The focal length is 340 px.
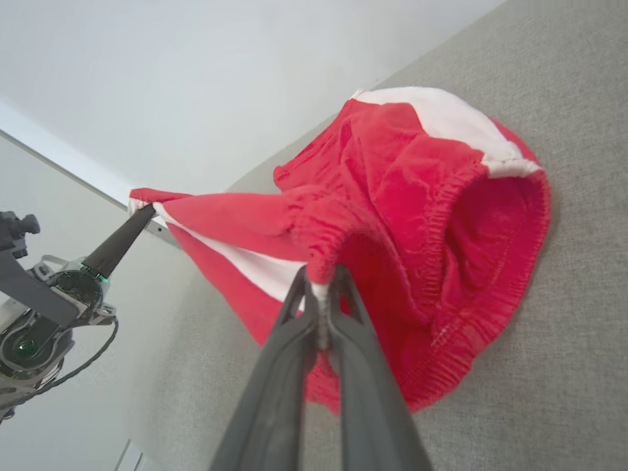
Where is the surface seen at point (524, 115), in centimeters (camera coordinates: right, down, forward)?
(14.0, -8.0, 21.9)

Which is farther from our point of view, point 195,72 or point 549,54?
point 195,72

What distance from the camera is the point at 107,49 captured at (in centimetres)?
71.2

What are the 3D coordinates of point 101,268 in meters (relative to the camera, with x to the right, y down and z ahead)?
(-0.194, 0.030, 0.315)

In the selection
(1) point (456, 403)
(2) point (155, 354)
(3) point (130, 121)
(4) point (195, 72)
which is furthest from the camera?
(3) point (130, 121)

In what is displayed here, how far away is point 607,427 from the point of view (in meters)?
0.105

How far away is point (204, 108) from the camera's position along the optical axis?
782 mm

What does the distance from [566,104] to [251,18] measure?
552 millimetres

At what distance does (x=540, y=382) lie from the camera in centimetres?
12.8

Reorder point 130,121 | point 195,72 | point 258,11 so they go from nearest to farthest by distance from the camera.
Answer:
1. point 258,11
2. point 195,72
3. point 130,121

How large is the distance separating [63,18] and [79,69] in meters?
0.114

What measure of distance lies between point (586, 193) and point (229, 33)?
64.7cm

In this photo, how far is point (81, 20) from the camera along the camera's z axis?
0.665 meters

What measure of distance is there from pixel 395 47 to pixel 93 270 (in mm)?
523

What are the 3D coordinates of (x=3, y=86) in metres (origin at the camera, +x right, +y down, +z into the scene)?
(-0.714, -0.342, 0.809)

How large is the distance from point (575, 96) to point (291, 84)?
0.546m

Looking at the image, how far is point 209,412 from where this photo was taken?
30.7 cm

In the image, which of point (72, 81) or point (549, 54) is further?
point (72, 81)

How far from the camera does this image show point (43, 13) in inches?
26.62

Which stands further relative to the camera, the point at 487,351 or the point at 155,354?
the point at 155,354

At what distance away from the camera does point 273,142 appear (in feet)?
2.575

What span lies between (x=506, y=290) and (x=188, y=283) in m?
0.487

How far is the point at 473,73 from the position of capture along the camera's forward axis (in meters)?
0.305
